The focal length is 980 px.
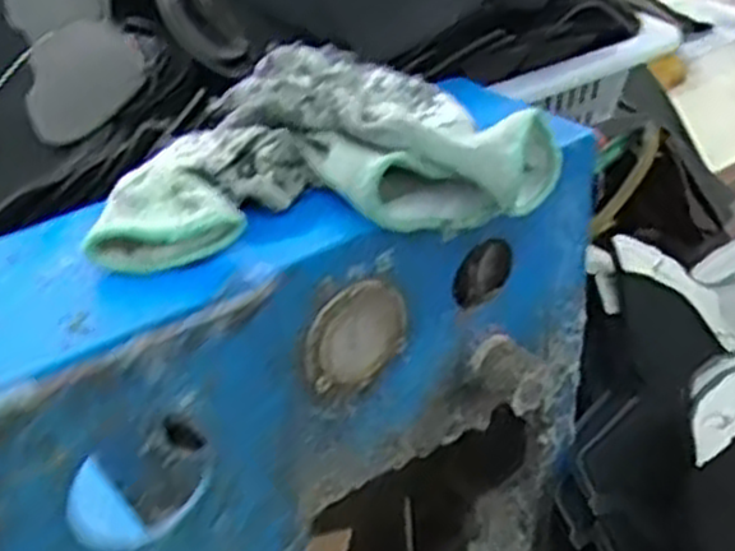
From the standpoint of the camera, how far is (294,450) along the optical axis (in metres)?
0.466

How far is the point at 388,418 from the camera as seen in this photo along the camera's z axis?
1.644ft

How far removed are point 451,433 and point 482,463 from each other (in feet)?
0.608

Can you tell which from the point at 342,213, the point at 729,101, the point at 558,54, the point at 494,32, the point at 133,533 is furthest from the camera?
the point at 729,101

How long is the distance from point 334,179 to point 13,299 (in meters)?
0.150

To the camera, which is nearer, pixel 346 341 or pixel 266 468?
pixel 266 468

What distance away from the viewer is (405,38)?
0.586 m

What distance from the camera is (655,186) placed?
3.433 ft

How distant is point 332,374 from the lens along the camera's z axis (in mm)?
456

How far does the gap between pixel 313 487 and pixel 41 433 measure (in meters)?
0.357

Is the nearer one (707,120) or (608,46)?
(608,46)

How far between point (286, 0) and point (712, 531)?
0.435 m

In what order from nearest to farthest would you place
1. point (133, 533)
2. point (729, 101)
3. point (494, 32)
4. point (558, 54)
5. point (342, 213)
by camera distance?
point (133, 533)
point (342, 213)
point (494, 32)
point (558, 54)
point (729, 101)

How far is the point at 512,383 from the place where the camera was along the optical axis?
0.489 metres

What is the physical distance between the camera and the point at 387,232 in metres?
0.446

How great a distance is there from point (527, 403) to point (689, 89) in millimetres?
1085

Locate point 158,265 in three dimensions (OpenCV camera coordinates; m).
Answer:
(-0.090, -0.004, 0.418)

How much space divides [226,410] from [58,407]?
3.1 cm

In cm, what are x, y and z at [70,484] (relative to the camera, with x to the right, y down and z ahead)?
(-4.6, 3.2, 14.9)

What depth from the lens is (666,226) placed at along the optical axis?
1.052 meters

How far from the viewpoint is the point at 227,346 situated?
0.514 feet

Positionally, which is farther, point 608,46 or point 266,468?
point 608,46

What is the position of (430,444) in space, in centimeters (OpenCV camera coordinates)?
(3.4, 9.1, 52.9)
